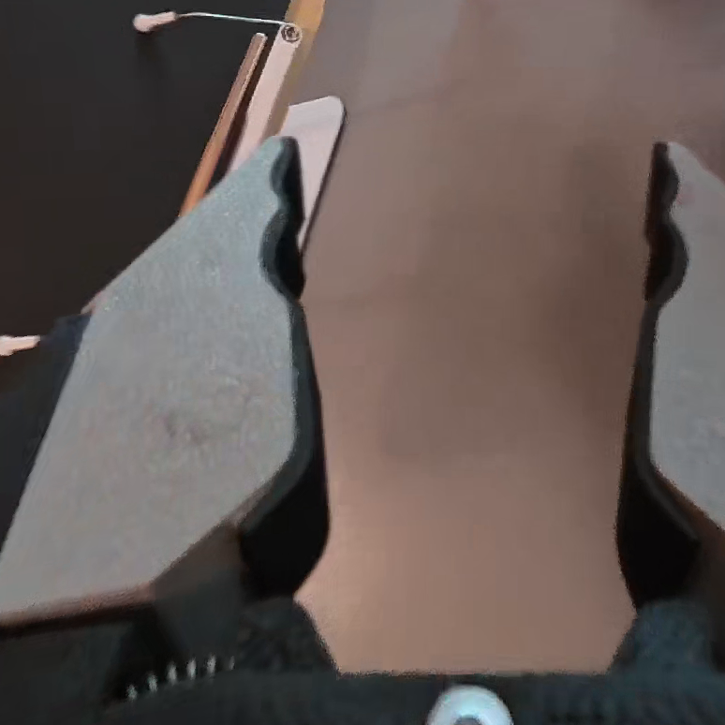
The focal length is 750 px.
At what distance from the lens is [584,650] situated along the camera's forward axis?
1.033 feet

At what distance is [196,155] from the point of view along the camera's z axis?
1.522 ft

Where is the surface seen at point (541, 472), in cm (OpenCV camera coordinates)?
(8.4, 4.7, 34.9)

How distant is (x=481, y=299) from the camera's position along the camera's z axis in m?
0.40

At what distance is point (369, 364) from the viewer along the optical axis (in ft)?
1.50

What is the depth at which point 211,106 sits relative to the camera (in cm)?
46.6

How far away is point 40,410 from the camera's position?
8.7cm

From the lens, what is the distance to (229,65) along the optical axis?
46.9 centimetres

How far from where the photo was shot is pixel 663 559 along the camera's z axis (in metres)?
0.07

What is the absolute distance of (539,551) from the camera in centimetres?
34.1
